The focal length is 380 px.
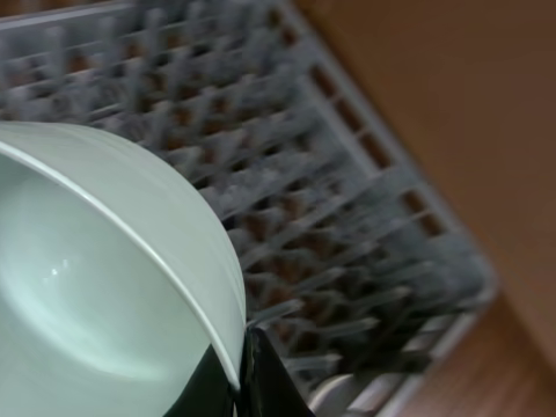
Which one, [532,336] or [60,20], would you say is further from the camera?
[532,336]

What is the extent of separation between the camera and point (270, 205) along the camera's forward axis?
1.410 ft

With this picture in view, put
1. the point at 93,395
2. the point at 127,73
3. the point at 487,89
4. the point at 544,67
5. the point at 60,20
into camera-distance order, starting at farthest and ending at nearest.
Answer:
the point at 487,89, the point at 544,67, the point at 127,73, the point at 60,20, the point at 93,395

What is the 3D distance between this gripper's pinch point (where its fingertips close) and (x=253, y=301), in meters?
0.29

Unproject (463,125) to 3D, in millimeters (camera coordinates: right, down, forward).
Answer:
(250, -113, 536)

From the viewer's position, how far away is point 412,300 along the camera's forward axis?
17.64 inches

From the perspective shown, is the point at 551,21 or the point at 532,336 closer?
the point at 551,21

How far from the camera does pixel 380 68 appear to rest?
589 millimetres

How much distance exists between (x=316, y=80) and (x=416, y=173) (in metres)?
0.16

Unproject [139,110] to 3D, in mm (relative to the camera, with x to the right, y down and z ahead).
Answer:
(-153, -108, 400)

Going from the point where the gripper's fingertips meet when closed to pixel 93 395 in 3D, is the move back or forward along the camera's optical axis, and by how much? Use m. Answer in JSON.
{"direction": "forward", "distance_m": 0.028}

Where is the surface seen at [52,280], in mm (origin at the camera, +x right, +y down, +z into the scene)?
(-81, 26, 127)

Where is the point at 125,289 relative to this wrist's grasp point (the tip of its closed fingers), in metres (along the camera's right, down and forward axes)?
(-0.045, -0.006, 0.036)

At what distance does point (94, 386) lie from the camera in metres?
0.12

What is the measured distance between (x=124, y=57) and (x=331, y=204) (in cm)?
29.6

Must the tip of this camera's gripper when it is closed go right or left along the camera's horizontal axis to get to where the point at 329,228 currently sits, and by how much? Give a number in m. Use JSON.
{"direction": "right", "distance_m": 0.069}

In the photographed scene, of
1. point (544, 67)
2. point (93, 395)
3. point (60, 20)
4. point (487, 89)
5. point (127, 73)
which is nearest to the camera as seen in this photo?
point (93, 395)

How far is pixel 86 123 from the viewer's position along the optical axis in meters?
0.37

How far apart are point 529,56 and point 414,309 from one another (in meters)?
0.32

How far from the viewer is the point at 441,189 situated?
0.59 meters

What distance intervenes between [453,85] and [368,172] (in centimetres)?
19.0

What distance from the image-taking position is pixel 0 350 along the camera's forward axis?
116mm

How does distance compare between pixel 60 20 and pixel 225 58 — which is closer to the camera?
pixel 60 20

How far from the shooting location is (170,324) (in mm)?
130

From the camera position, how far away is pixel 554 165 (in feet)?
1.58

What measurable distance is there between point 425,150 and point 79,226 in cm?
54.9

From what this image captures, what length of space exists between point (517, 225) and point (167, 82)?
0.49m
